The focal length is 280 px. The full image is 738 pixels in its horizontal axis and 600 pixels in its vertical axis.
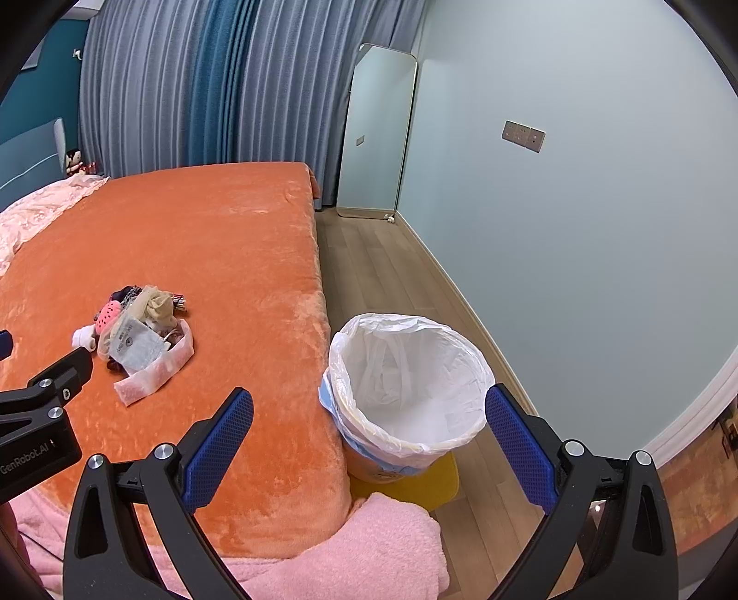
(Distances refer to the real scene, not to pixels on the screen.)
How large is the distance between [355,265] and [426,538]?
1.492 meters

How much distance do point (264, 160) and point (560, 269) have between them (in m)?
2.032

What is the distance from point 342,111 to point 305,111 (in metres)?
0.285

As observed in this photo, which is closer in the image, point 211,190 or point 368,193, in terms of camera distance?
point 211,190

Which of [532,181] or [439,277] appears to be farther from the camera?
[439,277]

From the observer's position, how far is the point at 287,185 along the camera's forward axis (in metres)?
1.110

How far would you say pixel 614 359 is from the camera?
0.627 m

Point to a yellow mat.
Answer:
[415, 480]

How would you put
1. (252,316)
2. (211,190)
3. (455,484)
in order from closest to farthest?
(252,316)
(455,484)
(211,190)

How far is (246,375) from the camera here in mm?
391

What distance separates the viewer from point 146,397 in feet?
1.031

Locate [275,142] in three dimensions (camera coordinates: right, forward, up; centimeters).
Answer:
(-71.1, 178.3, 124.4)

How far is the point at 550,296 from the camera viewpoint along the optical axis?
89.4 cm

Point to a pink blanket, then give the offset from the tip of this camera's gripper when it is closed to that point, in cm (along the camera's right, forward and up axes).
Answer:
(369, 544), offset (-0.3, 9.6, -20.8)

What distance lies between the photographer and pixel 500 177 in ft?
3.613

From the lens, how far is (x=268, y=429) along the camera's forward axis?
1.091ft

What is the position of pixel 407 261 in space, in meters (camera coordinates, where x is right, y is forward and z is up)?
(0.227, 1.770, 0.300)

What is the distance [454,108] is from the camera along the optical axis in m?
1.344

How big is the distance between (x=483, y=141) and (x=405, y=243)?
940 mm
